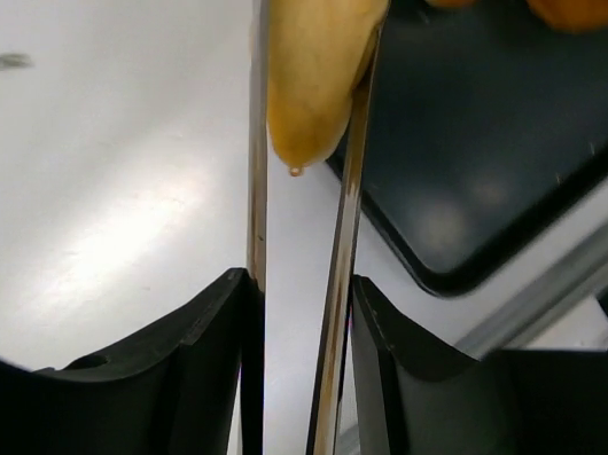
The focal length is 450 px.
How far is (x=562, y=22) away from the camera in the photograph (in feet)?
1.120

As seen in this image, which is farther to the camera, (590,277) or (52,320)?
(590,277)

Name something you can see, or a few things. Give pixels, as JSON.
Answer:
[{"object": "long bread roll", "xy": [320, 56]}]

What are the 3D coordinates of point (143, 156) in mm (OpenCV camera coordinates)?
(-117, -52, 333)

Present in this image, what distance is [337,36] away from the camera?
182 millimetres

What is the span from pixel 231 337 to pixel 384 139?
0.886 feet

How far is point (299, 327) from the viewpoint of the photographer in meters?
0.369

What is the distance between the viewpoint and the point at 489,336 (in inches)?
15.81

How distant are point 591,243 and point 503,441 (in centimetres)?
45.3

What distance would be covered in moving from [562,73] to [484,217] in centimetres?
13.7

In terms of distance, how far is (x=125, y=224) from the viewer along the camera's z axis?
0.337m

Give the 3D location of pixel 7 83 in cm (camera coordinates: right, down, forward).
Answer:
(-20.3, -9.9, 31.2)

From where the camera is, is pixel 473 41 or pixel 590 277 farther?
pixel 590 277

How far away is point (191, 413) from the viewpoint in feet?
0.274

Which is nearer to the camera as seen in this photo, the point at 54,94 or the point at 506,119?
the point at 54,94

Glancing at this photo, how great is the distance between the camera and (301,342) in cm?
37.1

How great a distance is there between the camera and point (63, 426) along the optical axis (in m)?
0.049
